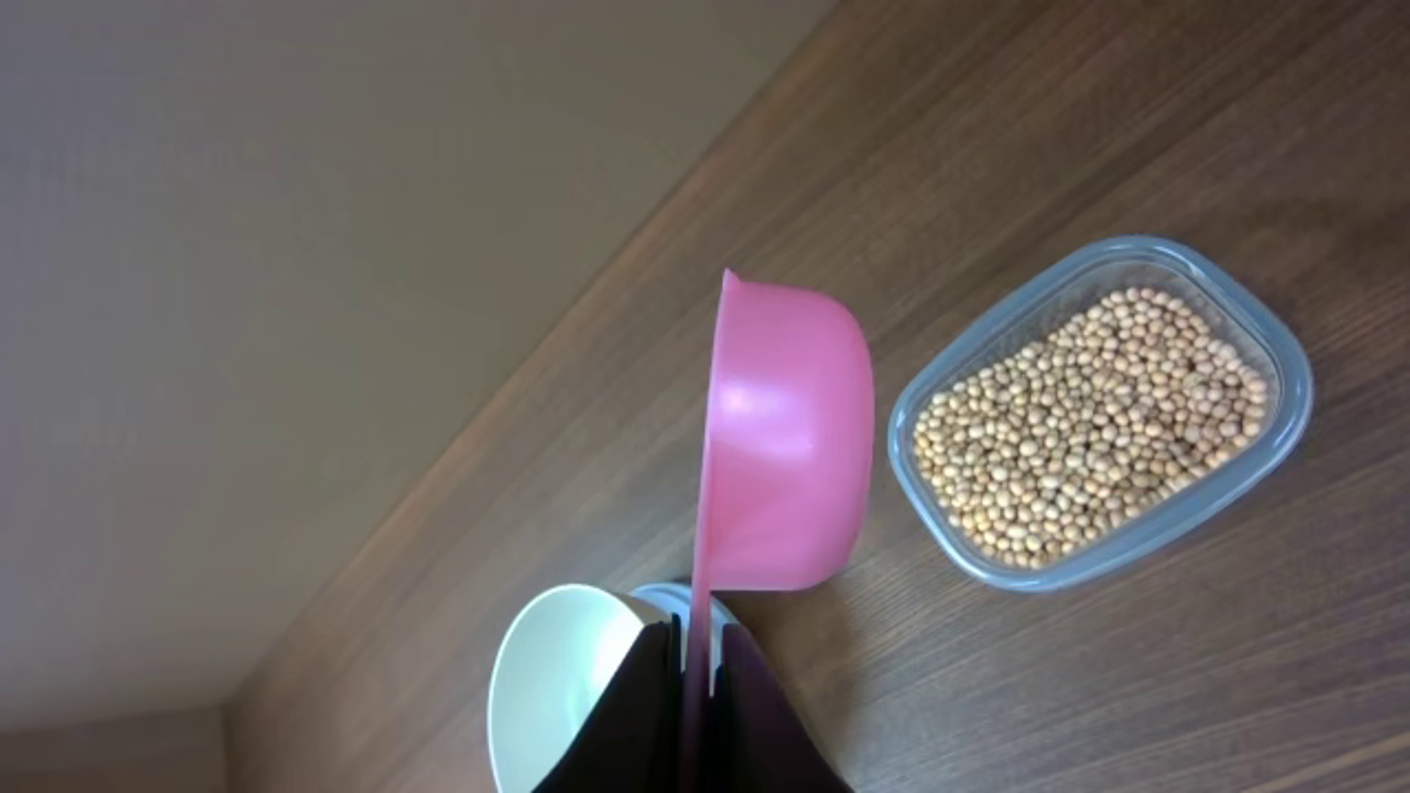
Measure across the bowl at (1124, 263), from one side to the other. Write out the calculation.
Real size ~ 12.2 cm
Edge pixels: (1017, 292), (1180, 536)
Size in pixels = sqrt((1180 - 1017)**2 + (536 - 292)**2) = 293 px
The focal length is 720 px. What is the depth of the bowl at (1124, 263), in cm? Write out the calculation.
Distance from the camera = focal length * real size / size in pixels = 720 * 12.2 / 293 = 30.0 cm
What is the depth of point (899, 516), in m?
0.424
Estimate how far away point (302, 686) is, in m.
0.857
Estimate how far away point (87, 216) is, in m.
0.413
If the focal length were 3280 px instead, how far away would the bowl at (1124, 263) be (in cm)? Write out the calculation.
Distance from the camera = focal length * real size / size in pixels = 3280 * 12.2 / 293 = 136.6 cm
